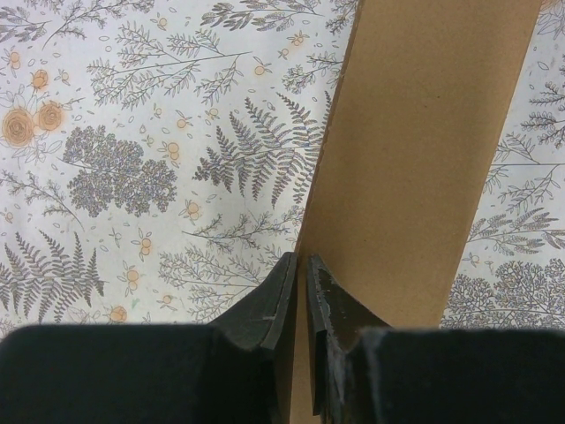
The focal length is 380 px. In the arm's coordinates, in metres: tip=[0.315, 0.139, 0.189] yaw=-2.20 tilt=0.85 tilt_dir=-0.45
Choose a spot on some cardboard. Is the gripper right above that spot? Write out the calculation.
Cardboard: pixel (436, 50)
Spot straight below the gripper: (302, 262)
Error right in the image ≈ 0.051 m
Error up in the image ≈ 0.080 m
Image right, in the arm's axes = (cos(yaw), sin(yaw)) = (cos(-2.20), sin(-2.20)) = (-0.589, -0.808)
Image up, in the arm's axes = (-sin(yaw), cos(yaw)) = (0.808, -0.589)
Move = error right × image right + error up × image up = 0.051 × (-0.589, -0.808) + 0.080 × (0.808, -0.589) = (0.035, -0.088) m
Target = tip + move = (0.315, 0.139) + (0.035, -0.088) = (0.350, 0.051) m
Length of the move = √(0.035² + (-0.088)²) = 0.095 m
Lined up (within 0.02 m)? 0.095 ≥ 0.02, so no
